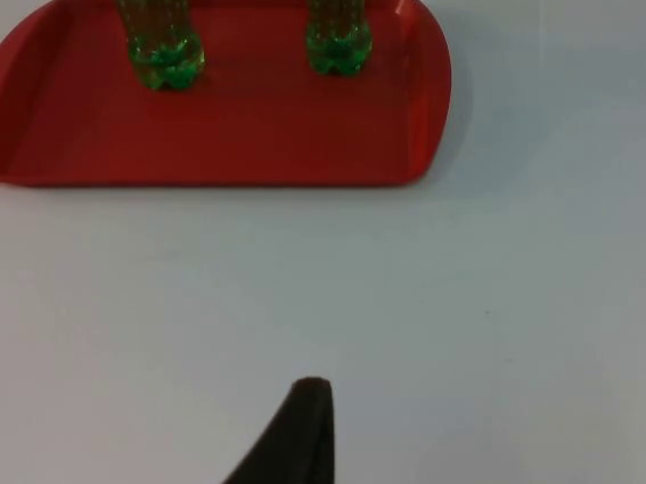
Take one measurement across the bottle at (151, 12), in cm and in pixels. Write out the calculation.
True size ≈ 5.2 cm
Endpoints: (122, 19), (187, 4)
Size in pixels = √((187 − 122)² + (19 − 4)²) = 67 px
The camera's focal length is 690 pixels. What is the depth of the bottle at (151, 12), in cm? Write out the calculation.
Distance = focal length × true size / size in pixels = 690 × 5.2 / 67 = 53.6 cm
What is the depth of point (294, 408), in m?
0.10
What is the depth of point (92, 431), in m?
0.41
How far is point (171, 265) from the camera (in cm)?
48.6
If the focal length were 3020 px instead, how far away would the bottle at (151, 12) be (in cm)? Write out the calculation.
Distance = focal length × true size / size in pixels = 3020 × 5.2 / 67 = 234.4 cm
